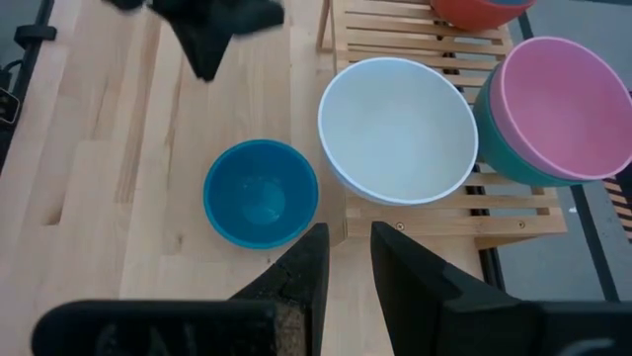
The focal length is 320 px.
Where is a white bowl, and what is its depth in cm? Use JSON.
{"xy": [398, 133], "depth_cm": 34.2}
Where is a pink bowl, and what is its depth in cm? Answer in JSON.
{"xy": [560, 100], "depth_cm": 34.7}
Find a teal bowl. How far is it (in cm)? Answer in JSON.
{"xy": [504, 159], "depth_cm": 31.0}
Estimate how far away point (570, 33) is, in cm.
190.7
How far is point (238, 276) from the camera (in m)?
0.454
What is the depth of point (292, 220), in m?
0.449
